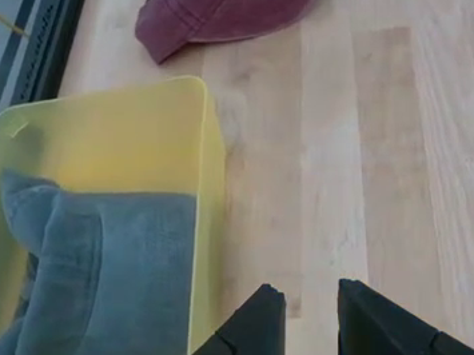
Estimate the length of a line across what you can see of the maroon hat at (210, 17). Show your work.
True size: about 15.3 cm
Edge pixels: (138, 17), (298, 17)
Size in the image = 298 - 138 = 160 px
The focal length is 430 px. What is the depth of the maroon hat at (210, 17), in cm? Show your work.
Depth = focal length * true size / size in the image = 430 * 15.3 / 160 = 41.1 cm
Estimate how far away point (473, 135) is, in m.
0.32
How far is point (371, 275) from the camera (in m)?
0.30
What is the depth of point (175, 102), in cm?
31.9
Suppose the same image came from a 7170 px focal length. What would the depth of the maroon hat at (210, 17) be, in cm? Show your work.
Depth = focal length * true size / size in the image = 7170 * 15.3 / 160 = 685.6 cm
